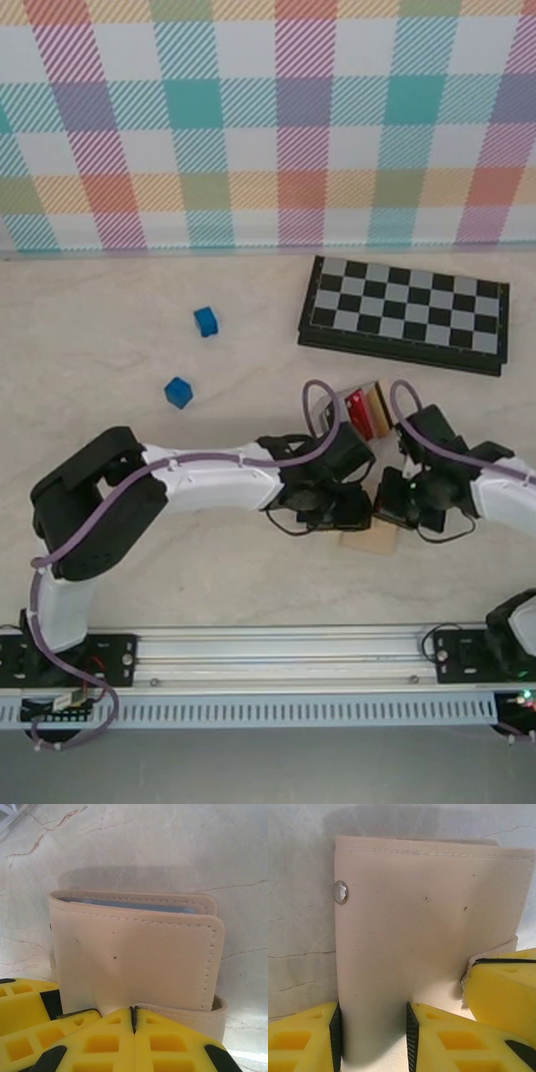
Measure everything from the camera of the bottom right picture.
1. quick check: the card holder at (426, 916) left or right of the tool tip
Right
